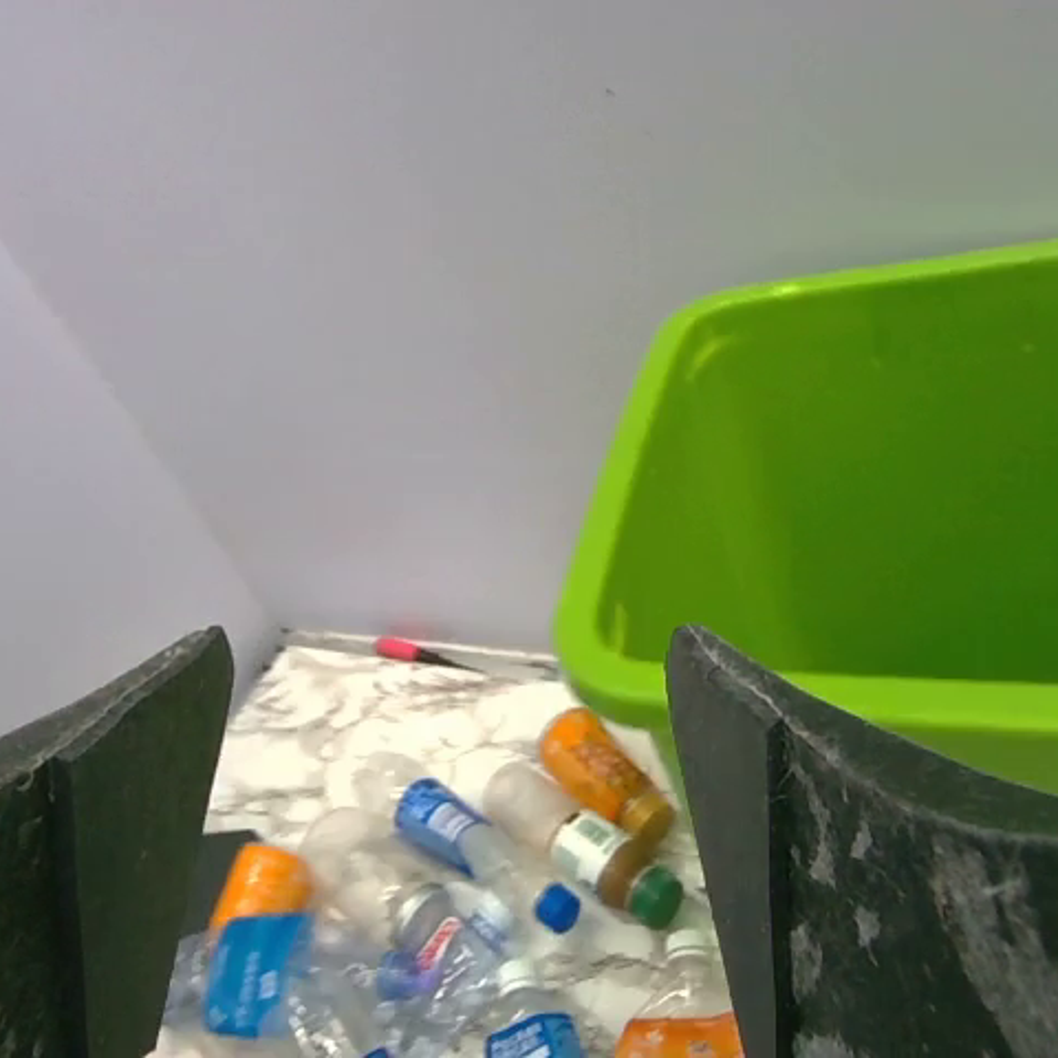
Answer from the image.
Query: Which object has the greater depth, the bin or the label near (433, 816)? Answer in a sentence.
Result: The label is more distant.
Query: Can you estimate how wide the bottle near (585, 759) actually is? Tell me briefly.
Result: Something like 1.9 inches.
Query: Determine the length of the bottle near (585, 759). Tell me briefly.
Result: 4.9 inches.
